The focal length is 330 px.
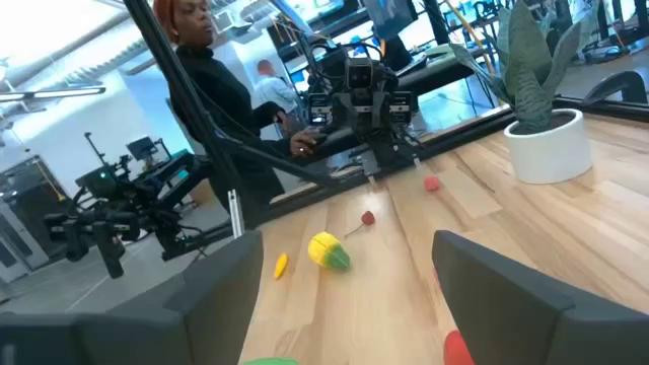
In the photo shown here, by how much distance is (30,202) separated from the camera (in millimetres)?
4000

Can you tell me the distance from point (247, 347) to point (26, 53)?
4977 mm

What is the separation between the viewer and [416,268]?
1.341 feet

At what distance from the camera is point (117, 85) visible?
415.8 centimetres

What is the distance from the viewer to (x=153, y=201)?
776 millimetres

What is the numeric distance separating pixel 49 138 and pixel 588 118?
516.9cm

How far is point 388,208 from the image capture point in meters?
0.599

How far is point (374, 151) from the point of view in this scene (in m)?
0.763

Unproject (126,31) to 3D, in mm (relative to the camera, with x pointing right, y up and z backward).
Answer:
(-2378, 1849, -3960)

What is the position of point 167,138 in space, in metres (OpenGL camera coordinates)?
(-2.050, 0.608, -4.362)

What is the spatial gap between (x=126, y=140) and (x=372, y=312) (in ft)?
15.402

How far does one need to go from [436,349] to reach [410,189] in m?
0.374

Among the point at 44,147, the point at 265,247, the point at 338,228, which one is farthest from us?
the point at 44,147

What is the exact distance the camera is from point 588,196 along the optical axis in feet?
1.286

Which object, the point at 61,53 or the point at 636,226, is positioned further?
the point at 61,53

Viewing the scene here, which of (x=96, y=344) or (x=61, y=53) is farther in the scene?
(x=61, y=53)

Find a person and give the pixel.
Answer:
(202, 61)

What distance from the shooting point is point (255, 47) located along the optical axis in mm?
3384
